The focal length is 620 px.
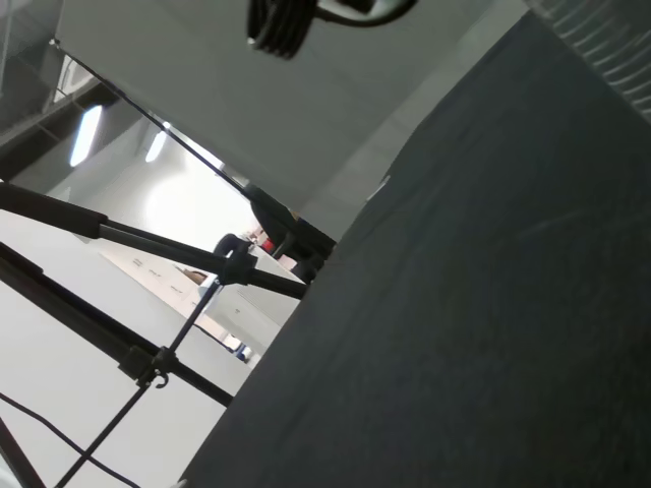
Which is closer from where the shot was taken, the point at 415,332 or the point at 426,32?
the point at 415,332

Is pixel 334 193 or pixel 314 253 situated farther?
pixel 314 253

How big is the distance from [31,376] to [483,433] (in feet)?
7.237

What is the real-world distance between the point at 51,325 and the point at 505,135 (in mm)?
2191

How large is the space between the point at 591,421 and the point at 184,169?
7.113 metres

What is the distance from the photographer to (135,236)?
2.284 ft

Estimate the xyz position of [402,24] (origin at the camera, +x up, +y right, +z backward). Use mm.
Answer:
(597, 200, -1692)

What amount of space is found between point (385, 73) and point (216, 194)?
5349mm

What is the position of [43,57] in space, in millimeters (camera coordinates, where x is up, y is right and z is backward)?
(1692, -2563, -5643)

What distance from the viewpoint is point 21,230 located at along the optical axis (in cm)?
257.3

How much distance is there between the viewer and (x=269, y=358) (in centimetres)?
54.9

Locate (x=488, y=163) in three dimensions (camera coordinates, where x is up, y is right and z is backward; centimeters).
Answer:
(4.9, 9.5, -37.1)

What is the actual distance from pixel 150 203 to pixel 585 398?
715.5 centimetres

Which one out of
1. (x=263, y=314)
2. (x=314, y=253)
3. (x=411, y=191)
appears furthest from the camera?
(x=314, y=253)

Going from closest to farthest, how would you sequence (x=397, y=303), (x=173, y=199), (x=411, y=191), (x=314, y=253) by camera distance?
(x=397, y=303) → (x=411, y=191) → (x=314, y=253) → (x=173, y=199)

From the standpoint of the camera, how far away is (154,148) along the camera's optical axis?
7.002 meters

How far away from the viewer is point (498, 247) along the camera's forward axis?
25.6 cm

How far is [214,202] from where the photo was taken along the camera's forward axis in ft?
22.829

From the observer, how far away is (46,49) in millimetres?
5602

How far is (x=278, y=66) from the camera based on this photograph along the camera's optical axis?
1869 mm

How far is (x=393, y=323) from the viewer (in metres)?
0.306

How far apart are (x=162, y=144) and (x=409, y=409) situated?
7.124 metres

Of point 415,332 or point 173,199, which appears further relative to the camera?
point 173,199
